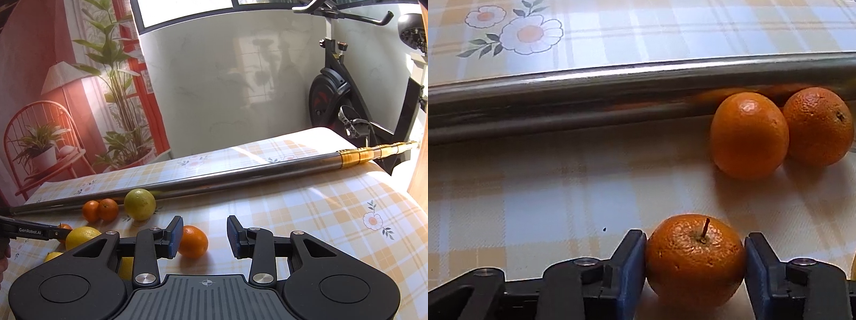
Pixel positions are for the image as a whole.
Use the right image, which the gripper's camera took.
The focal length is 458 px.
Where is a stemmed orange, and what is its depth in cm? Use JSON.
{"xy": [694, 258], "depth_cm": 13.5}
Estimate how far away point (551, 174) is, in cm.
19.6
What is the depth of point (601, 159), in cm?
20.6
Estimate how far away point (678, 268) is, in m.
0.135
